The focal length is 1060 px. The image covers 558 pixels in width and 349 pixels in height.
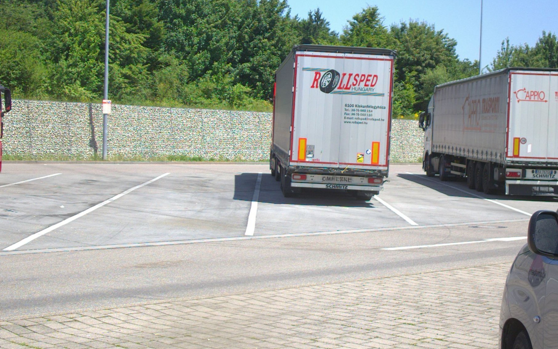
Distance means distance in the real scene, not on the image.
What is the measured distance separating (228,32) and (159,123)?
9109 millimetres

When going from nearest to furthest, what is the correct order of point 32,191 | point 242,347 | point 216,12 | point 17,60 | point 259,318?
point 242,347, point 259,318, point 32,191, point 17,60, point 216,12

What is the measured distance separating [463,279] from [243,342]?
4482mm

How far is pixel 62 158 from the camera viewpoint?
4552 centimetres

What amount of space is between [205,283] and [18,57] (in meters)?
38.8

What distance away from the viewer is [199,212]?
23054 mm

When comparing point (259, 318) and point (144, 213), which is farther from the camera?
point (144, 213)

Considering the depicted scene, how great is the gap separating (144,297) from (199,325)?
2.28 meters

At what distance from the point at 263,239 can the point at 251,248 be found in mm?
2171

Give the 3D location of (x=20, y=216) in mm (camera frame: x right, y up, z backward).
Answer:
(-5045, -815, -20637)

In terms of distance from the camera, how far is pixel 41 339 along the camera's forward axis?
24.8ft

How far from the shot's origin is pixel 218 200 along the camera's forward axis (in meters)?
26.9

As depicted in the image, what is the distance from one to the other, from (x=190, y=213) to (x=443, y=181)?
1967 cm

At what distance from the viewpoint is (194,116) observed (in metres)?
52.5

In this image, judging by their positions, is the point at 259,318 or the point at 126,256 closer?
the point at 259,318

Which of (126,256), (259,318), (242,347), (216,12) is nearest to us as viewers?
(242,347)

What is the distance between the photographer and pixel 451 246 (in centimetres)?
1726

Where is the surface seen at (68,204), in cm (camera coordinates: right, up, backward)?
(-476, -66, -2388)

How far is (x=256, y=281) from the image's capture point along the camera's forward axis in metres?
11.9

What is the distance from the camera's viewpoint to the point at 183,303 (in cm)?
925

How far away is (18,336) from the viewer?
763 cm

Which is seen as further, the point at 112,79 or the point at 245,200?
the point at 112,79

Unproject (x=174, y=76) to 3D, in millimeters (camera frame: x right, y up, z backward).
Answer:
(-5366, 4997, -54229)
